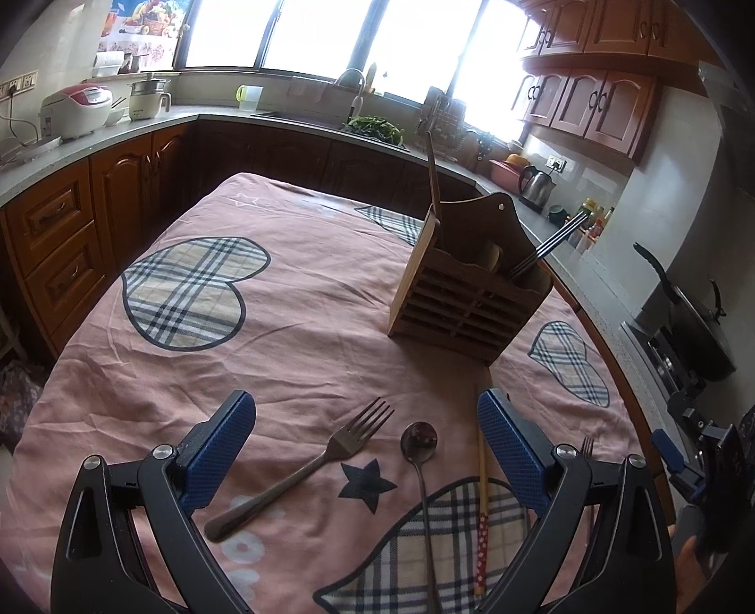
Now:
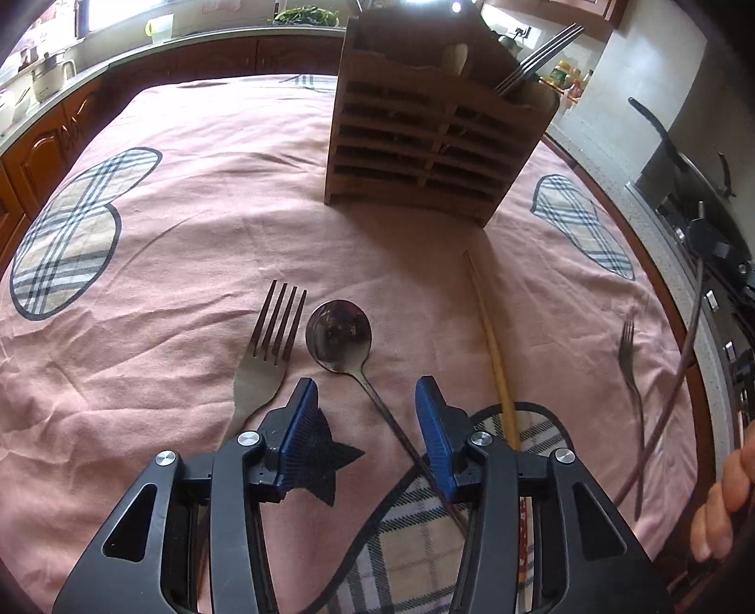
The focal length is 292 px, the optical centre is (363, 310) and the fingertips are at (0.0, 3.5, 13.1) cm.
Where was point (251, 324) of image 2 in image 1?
[344, 406]
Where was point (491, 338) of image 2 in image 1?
[480, 438]
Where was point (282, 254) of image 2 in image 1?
[361, 366]
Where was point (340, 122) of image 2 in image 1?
[411, 289]
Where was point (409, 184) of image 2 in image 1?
[444, 334]
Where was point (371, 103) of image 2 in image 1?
[432, 281]
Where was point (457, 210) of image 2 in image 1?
[472, 354]
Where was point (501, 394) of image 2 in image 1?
[481, 471]
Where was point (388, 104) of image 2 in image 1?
[442, 284]
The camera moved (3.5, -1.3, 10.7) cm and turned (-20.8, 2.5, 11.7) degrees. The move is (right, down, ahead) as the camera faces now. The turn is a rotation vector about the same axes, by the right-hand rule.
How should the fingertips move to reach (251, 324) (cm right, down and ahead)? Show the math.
In image 1: (344, 406)
Lens distortion: small
Without the rotation = (344, 406) rotated by (20.8, -2.5, -11.7) degrees = (341, 301)
Parallax in x = 341 − 251 = 90 px
Pixels from centre = 341 − 363 = -22 px
Depth = (focal length × move right − pixels from centre × move ahead) ÷ parallax = (292 × 3.5 − (-22) × 10.7) ÷ 90 = (1022 − (-235.4)) ÷ 90 = 1257.4 ÷ 90 = 14.0 cm
Right of the camera ≈ -5.6 cm
Down from the camera ≈ 0.7 cm
From the fingertips = (right, down, depth) − fingertips = (-5.6, 0.7, 14.0) − (0.0, 3.5, 13.1) = (-5.6, -2.8, 0.9) cm
Between the fingers? no
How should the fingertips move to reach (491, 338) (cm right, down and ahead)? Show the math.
In image 1: (480, 438)
Lens distortion: too large to triangulate
Depth ≈ 16.2 cm
Right of the camera ≈ 7.6 cm
Down from the camera ≈ 1.7 cm
From the fingertips = (right, down, depth) − fingertips = (7.6, 1.7, 16.2) − (0.0, 3.5, 13.1) = (7.6, -1.8, 3.1) cm
Between the fingers? no
